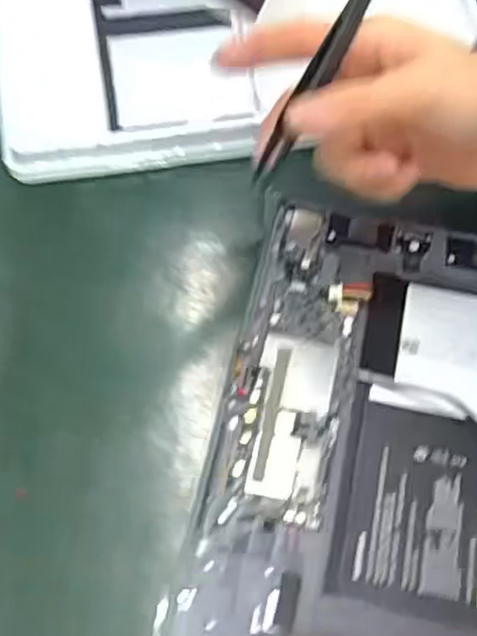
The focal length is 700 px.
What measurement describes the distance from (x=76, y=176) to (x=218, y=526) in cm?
24.9

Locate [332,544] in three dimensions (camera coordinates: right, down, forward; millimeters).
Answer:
(42, 103, 309)

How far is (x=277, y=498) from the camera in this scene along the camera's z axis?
0.32m

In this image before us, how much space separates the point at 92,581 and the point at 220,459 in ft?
0.30

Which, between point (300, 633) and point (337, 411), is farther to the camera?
point (337, 411)

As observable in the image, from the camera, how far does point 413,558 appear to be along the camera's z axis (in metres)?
0.31

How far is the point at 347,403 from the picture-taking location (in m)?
0.35

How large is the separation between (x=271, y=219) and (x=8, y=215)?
158 millimetres

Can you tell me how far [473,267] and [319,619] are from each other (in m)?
0.21

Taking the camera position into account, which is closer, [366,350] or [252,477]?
[252,477]

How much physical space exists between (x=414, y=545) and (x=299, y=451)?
6.8 centimetres

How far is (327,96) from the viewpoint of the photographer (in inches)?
12.76

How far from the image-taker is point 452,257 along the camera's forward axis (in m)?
0.40

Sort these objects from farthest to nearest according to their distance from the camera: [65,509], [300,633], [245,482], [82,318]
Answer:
[82,318] → [65,509] → [245,482] → [300,633]

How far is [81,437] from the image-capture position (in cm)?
38.1

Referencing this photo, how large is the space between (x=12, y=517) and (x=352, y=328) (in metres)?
0.20

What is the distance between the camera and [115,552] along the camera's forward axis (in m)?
0.35

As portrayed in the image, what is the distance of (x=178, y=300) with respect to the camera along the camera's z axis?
41.9 centimetres

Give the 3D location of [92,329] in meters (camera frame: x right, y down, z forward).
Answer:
(-0.085, 0.008, 0.411)

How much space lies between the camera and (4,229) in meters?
0.42

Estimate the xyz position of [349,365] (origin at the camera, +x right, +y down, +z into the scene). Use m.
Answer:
(0.057, 0.025, 0.357)

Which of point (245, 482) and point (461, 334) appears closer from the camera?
point (245, 482)

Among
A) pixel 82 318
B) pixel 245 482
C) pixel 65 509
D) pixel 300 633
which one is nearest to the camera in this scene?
pixel 300 633
